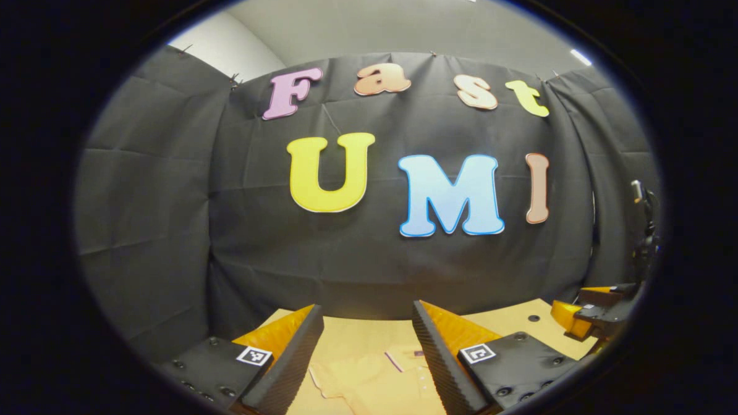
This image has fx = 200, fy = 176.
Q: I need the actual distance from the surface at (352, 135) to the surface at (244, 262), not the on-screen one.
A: 81 cm
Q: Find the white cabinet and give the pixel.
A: no white cabinet in this image
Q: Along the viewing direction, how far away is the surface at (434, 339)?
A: 8 cm
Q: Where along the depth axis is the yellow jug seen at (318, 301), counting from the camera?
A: no yellow jug in view
